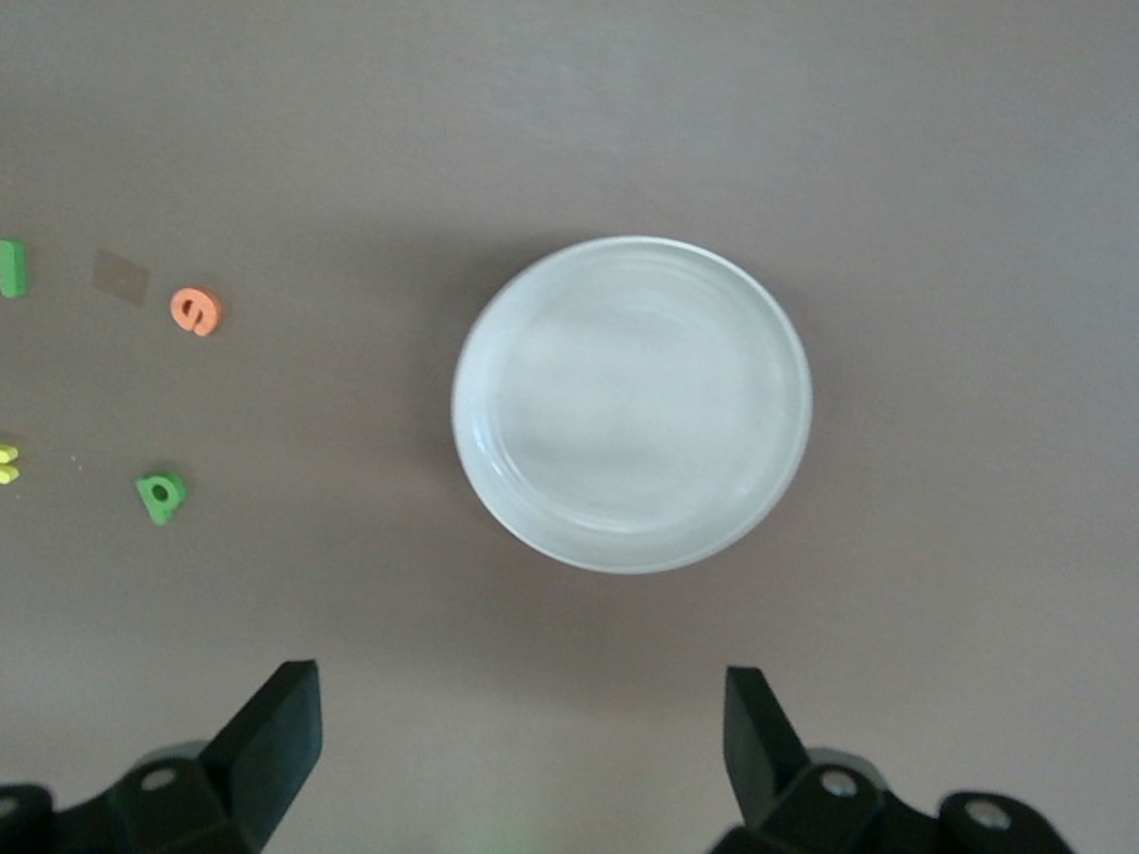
Q: Find the true width of the plate at (x=630, y=399). Tell me briefly.
A: 20 cm
Q: I'd like the distance from the camera to the plate at (x=630, y=399). Tell me briefly.
A: 40 cm.
